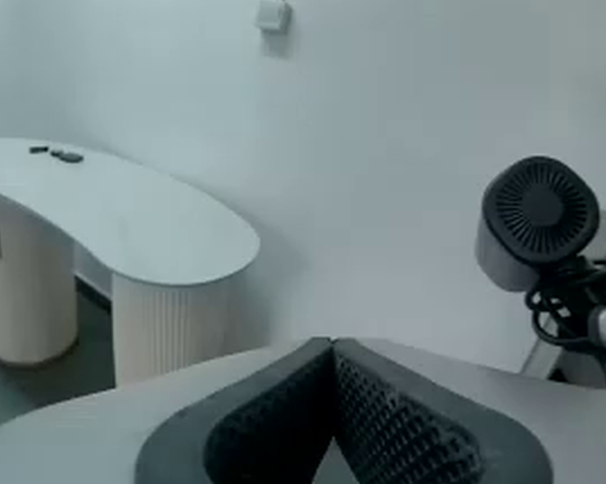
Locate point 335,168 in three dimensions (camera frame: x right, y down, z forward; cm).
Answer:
(9.3, -20.7, 94.8)

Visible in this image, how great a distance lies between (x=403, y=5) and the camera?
2.443 ft

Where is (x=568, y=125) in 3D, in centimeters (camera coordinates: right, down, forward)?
(67.8, -27.0, 69.2)

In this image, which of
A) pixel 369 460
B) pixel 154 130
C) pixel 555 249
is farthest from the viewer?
pixel 154 130

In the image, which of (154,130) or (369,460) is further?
(154,130)

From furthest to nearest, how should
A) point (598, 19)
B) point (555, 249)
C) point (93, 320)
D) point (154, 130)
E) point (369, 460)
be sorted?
point (93, 320), point (154, 130), point (598, 19), point (555, 249), point (369, 460)

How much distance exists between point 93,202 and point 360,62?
2.683 feet

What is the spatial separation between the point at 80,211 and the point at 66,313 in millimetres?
703

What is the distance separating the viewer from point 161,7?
3.286 feet

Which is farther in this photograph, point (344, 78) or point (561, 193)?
point (344, 78)

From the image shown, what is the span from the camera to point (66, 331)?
4.065 ft

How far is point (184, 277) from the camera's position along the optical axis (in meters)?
0.639

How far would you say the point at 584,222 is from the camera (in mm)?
166

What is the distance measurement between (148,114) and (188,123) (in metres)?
0.202

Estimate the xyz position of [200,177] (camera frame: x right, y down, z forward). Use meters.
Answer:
(-0.353, -0.212, 1.125)

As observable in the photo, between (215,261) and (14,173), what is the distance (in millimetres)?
718

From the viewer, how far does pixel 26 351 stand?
3.537ft

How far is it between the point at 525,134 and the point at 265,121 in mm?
736

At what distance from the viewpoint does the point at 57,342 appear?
1.186 m

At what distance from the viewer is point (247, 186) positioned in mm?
1068

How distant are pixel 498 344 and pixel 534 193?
928 millimetres

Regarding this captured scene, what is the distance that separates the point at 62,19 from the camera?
1206mm
